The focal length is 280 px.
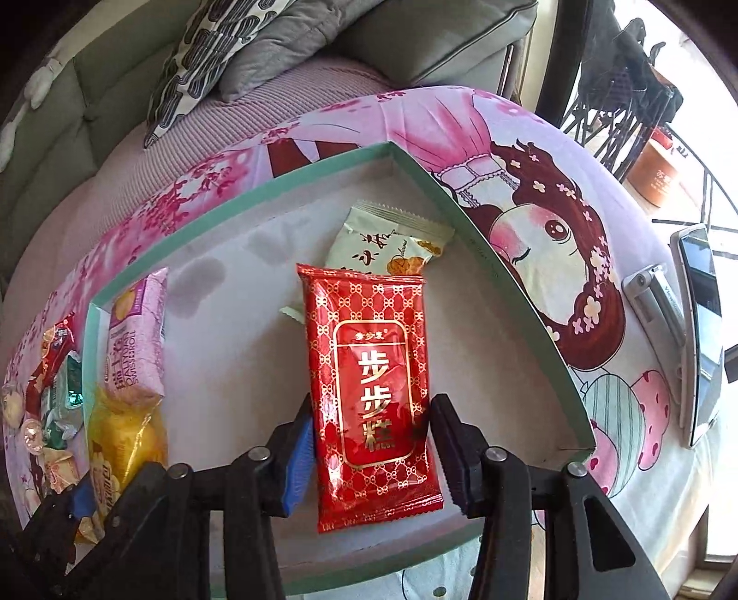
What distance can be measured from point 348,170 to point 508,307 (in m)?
0.144

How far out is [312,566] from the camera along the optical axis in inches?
4.18

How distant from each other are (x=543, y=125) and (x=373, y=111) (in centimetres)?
20.2

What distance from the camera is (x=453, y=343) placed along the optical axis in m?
0.144

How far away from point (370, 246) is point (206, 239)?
128mm

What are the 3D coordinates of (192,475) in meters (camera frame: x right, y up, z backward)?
(-0.055, -0.045, -0.064)

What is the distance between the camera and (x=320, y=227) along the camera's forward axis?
183 millimetres

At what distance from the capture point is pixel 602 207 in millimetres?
173

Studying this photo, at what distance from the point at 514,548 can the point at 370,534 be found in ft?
0.317

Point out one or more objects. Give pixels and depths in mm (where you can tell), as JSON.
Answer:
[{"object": "phone", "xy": [701, 333]}, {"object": "pale green packet", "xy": [382, 240], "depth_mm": 152}, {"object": "red packet", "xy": [369, 369], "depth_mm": 110}]

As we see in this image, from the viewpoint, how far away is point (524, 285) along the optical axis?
15.3 centimetres

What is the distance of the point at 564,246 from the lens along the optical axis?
0.159 metres

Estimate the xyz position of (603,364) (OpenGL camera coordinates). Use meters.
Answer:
(0.141, -0.024, -0.131)

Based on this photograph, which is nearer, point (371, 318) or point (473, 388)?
point (371, 318)

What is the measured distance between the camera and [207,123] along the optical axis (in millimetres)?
275

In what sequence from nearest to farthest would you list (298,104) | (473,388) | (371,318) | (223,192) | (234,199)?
(371,318) < (473,388) < (234,199) < (223,192) < (298,104)

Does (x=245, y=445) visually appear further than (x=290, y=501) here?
Yes

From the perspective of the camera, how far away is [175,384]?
14.9 centimetres
